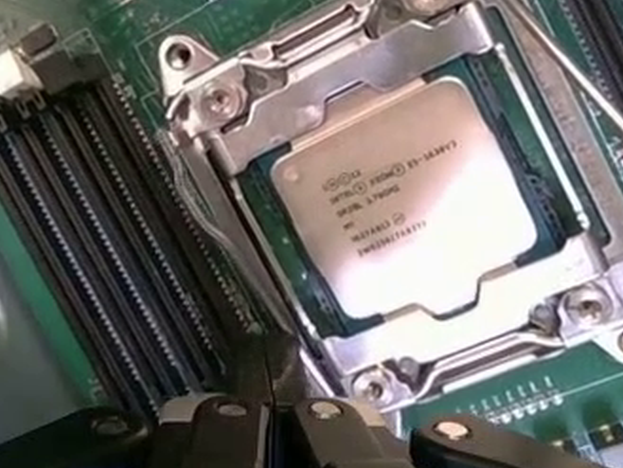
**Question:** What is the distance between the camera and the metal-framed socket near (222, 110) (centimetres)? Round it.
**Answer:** About 15cm.

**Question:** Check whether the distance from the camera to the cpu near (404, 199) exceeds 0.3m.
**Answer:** Nope.

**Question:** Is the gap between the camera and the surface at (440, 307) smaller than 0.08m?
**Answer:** Nope.

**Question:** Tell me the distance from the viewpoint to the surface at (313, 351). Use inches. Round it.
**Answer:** About 7in.

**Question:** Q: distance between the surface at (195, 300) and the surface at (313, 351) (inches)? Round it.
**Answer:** About 1in.

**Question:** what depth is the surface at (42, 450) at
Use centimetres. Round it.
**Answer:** About 10cm.

